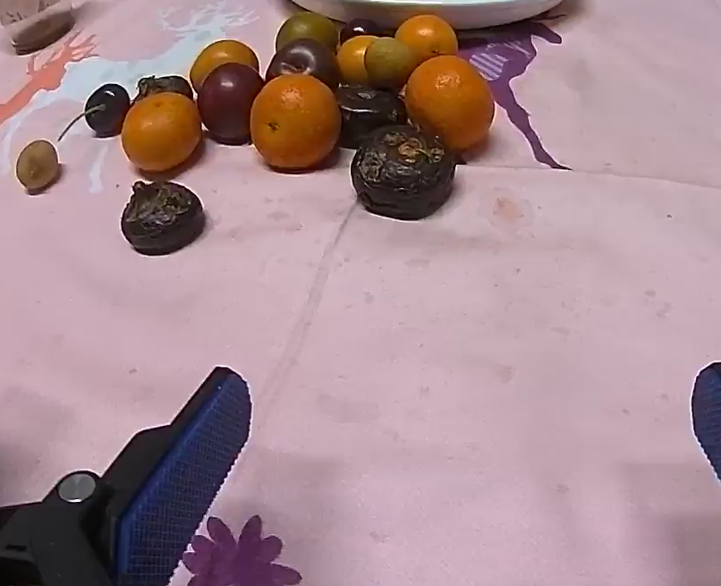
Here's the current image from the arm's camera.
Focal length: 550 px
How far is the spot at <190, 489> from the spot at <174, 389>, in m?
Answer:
0.093
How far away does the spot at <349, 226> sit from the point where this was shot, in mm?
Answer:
225
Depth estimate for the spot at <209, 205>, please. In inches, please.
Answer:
9.6
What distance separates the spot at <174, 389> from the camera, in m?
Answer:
0.178
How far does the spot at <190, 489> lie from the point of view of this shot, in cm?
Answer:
9.1
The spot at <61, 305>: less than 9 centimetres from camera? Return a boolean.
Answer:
False
